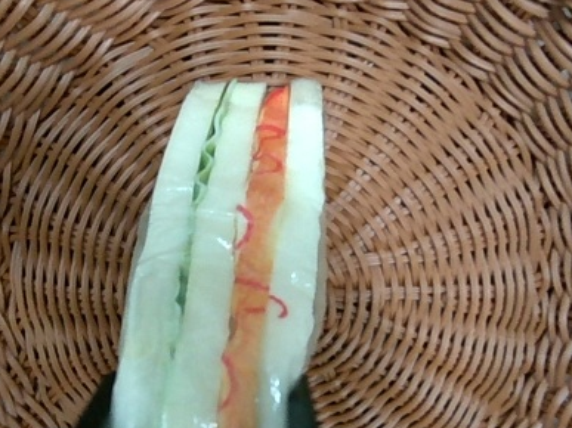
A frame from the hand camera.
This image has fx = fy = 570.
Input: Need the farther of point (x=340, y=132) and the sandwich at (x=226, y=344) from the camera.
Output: Point (x=340, y=132), by depth.
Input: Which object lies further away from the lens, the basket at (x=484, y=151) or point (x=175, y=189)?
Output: The basket at (x=484, y=151) is deeper.
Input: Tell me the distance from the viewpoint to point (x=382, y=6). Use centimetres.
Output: Close to 20.7 cm.
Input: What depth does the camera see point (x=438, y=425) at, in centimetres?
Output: About 23.6 cm from the camera.
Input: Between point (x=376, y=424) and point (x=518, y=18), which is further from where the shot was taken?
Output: Point (x=376, y=424) is farther.
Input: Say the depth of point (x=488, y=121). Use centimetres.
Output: Roughly 21.9 cm.
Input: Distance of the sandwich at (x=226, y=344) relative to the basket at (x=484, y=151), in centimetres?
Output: About 12.9 cm apart.
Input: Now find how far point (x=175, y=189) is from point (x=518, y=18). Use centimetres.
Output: Around 12.3 cm.
